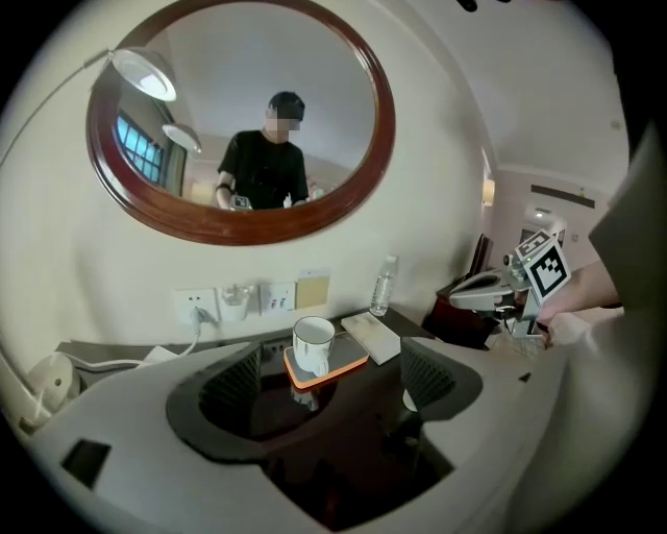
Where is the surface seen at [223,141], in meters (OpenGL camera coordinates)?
(-0.200, 0.237, -0.224)

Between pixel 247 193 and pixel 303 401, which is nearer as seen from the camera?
pixel 303 401

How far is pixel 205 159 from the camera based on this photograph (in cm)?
21.8

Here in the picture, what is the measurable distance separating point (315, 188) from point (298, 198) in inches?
1.92

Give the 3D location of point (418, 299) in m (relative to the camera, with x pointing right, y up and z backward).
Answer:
(0.551, -0.216, -0.877)

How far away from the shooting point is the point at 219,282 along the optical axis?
30.2 cm

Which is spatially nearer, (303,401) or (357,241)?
(303,401)

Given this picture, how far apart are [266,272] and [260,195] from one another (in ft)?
0.561

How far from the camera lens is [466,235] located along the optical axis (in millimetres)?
1192

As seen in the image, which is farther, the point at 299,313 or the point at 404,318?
the point at 404,318

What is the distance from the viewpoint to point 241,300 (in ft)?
0.930

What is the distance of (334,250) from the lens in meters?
0.437

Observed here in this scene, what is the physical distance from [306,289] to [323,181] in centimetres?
27.8

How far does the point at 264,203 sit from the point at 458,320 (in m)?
1.344

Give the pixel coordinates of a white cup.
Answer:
[313,342]

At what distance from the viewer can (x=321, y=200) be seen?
0.352 m

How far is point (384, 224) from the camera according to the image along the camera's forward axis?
51.4 cm

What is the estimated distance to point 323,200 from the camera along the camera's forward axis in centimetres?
35.4
